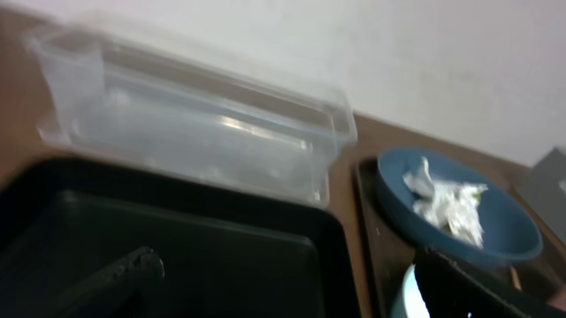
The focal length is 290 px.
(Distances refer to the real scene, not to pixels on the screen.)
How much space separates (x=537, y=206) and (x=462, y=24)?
0.347m

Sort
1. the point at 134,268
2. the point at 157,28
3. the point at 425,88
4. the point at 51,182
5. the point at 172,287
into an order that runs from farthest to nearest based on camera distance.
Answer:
1. the point at 425,88
2. the point at 157,28
3. the point at 51,182
4. the point at 172,287
5. the point at 134,268

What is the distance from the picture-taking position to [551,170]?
1.621 feet

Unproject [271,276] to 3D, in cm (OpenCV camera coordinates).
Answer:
(-1.2, 10.4, 25.4)

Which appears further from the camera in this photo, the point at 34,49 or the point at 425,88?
the point at 425,88

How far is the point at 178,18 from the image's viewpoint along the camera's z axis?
1.714ft

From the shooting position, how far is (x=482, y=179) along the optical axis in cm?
41.6

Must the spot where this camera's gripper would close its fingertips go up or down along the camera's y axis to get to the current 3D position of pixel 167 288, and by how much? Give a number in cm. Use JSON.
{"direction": "down", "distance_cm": 6.5}

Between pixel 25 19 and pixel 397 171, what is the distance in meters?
0.686

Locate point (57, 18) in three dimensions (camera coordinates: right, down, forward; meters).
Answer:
(-0.424, -0.265, 0.531)

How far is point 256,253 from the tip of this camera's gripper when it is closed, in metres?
0.182

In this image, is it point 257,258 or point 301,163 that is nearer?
point 257,258

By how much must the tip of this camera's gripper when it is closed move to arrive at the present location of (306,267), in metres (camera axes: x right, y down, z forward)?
(0.021, 0.068, 0.176)

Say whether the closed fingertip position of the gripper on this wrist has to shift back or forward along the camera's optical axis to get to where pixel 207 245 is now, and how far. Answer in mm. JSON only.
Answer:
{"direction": "forward", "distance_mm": 164}

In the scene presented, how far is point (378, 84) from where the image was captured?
1.893 feet

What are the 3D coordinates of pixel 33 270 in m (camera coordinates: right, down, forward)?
(-0.179, 0.079, 0.202)

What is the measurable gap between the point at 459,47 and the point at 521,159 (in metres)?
0.337

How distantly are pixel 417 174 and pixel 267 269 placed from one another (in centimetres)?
28.7

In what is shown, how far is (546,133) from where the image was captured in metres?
0.624

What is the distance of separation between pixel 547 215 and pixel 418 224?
1.132 ft

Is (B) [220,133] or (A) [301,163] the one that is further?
(A) [301,163]

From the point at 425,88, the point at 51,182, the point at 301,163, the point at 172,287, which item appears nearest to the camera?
the point at 172,287

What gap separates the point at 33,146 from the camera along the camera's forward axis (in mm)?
293

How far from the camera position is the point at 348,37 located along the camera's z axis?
0.528 metres

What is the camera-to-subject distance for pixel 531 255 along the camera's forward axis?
0.293 metres

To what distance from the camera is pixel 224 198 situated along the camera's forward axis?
27.1 cm

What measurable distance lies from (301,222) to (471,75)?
19.56 inches
